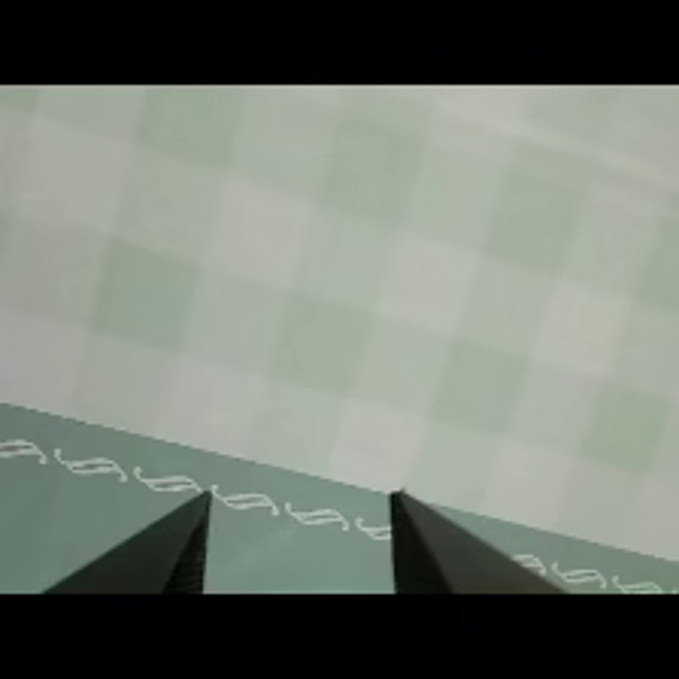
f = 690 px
<question>camera to the point at 341,513 distance pls
A rough figure will do. Say it as you would aloud.</question>
<answer>Three hundred twenty-nine millimetres.</answer>
<question>how far is the point at 50,359 from the point at 89,250 in real life
A rough figure will do. Say it as you would aloud.</question>
<answer>Fifty millimetres.</answer>
<question>Estimate the camera's range to the point at 422,113. A rough figure will do. Say it as you would aloud.</question>
<answer>Three hundred three millimetres.</answer>
<question>Can you tell how far the point at 89,250 is from the camera? A rough figure will do. Say it as you would aloud.</question>
<answer>Two hundred ninety-four millimetres.</answer>
<question>How far is the point at 234,456 from where the picture was taken? A rough figure will do. Say it as you would aloud.</question>
<answer>Three hundred eighteen millimetres.</answer>
<question>How much is the distance from the point at 319,531 to the point at 341,513? A rough figure will do. Say it as you would aloud.</question>
<answer>Thirteen millimetres.</answer>
<question>How much distance separates the camera from the point at 319,531? A rough figure will do. Say it as you would aloud.</question>
<answer>Three hundred twenty-nine millimetres.</answer>
